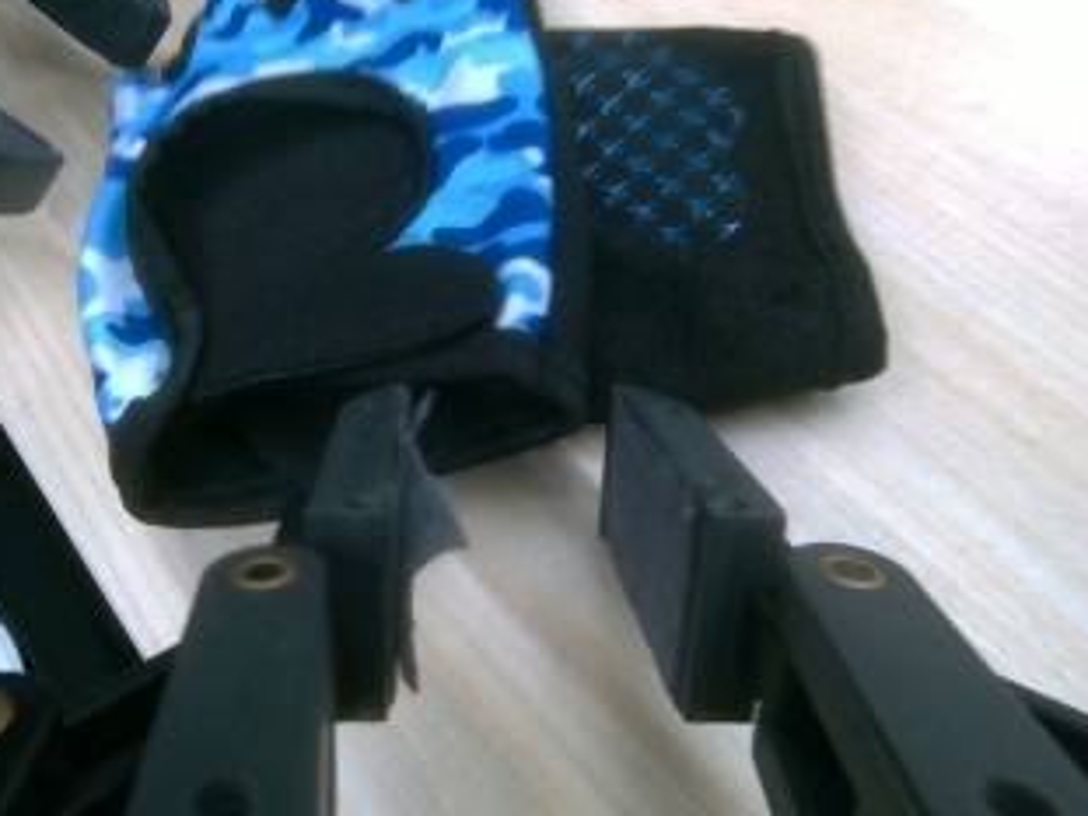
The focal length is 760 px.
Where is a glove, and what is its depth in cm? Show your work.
Location: (334, 246)
Endpoints: (83, 257), (583, 238)
Span in pixels = √((583 − 83)² + (257 − 238)²) = 500 px
Actual span ≈ 7.9 cm
Depth = focal length × actual span / span in pixels = 760 × 7.9 / 500 = 12.0 cm
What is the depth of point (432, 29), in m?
0.137
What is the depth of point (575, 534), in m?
0.122
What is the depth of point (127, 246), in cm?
12.2
